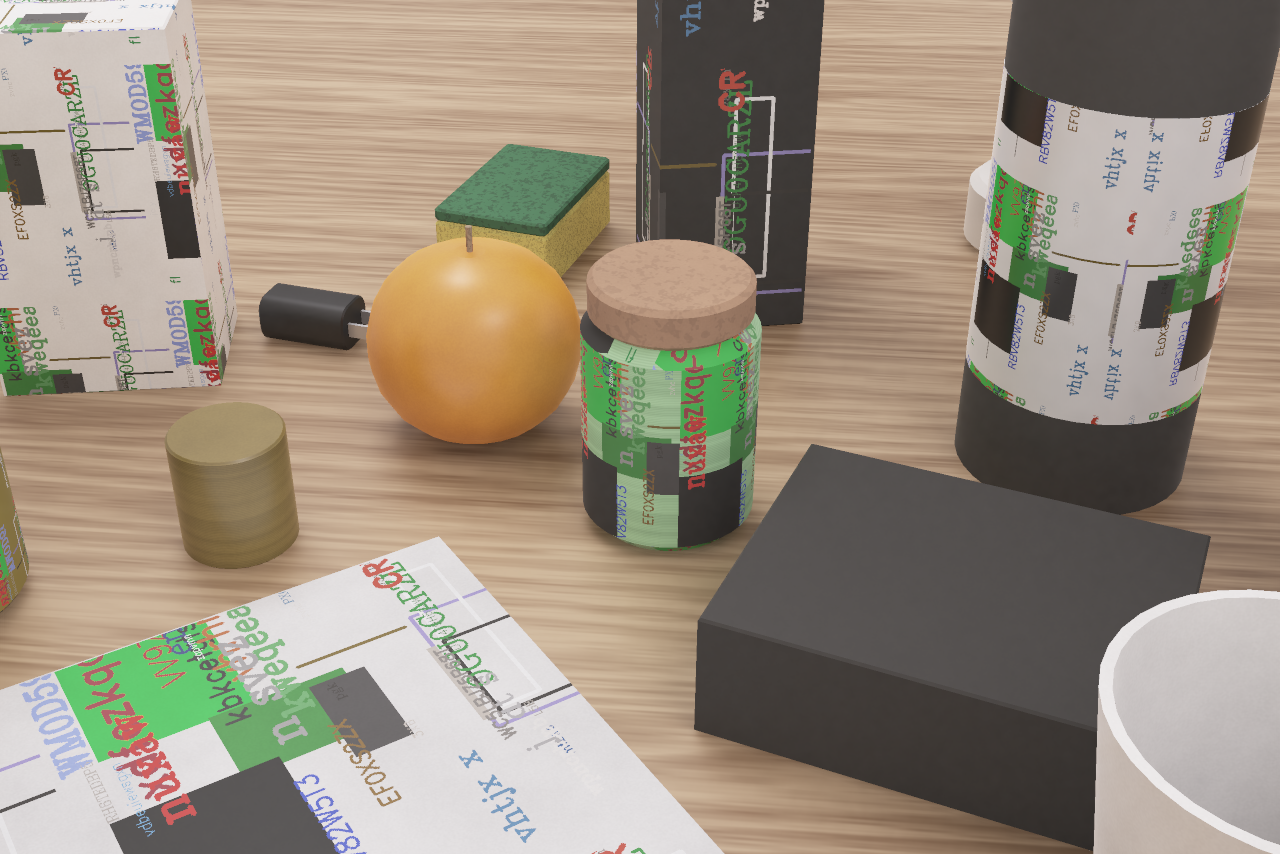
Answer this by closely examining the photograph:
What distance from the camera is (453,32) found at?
1.056m

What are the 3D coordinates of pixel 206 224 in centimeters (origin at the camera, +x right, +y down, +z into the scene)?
(-17.8, -8.3, 64.2)

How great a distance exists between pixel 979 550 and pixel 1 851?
0.300m

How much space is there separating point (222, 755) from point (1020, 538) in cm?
25.5

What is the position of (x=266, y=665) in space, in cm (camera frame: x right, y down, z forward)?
(-12.1, 7.7, 50.7)

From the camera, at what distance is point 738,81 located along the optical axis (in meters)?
0.641

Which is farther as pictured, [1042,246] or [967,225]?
[967,225]

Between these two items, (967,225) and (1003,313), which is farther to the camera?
(967,225)

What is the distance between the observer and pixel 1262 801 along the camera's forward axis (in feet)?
1.309

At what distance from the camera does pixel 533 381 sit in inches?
23.02

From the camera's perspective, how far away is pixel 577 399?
0.650 metres

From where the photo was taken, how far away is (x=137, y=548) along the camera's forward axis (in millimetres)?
561

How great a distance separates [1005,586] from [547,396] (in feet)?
0.653

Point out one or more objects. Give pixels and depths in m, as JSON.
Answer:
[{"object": "cylinder", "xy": [233, 484], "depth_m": 0.532}, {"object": "charger", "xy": [313, 316], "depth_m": 0.675}]

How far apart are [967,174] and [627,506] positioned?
1.289ft

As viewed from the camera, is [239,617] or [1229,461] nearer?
[239,617]

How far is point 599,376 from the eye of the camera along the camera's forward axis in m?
0.529

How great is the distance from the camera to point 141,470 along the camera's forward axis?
604 millimetres
